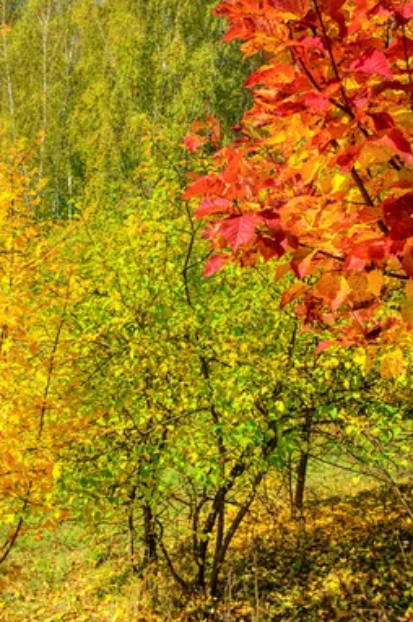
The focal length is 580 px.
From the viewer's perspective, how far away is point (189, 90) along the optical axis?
16743 millimetres

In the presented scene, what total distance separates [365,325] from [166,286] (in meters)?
3.25

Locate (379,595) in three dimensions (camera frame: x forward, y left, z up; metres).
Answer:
(6.23, -1.73, -2.82)

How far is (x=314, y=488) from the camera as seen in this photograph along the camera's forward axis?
415 inches

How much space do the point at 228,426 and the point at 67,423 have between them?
4.07 feet

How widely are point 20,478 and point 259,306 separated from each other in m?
2.37

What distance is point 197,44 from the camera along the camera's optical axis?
1832 centimetres

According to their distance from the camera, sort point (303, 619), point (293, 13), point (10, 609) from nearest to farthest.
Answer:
point (293, 13) → point (303, 619) → point (10, 609)

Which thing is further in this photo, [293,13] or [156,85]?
[156,85]

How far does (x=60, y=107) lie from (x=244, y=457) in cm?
1815

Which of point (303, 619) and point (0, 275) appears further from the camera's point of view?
point (303, 619)

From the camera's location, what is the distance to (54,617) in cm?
701

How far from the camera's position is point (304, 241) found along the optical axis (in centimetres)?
151

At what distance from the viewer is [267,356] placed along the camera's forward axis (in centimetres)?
499

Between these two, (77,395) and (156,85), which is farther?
(156,85)

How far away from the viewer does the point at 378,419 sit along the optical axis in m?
5.27

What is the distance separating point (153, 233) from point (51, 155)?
16194 mm

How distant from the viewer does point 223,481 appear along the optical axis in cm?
524

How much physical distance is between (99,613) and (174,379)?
3.37 meters

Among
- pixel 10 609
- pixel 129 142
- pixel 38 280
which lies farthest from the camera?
pixel 129 142

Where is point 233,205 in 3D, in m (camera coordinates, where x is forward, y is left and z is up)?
(1.50, -0.07, 0.28)

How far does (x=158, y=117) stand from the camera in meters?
16.7

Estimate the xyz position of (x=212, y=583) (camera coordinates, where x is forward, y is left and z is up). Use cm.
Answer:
(629, -5, -278)
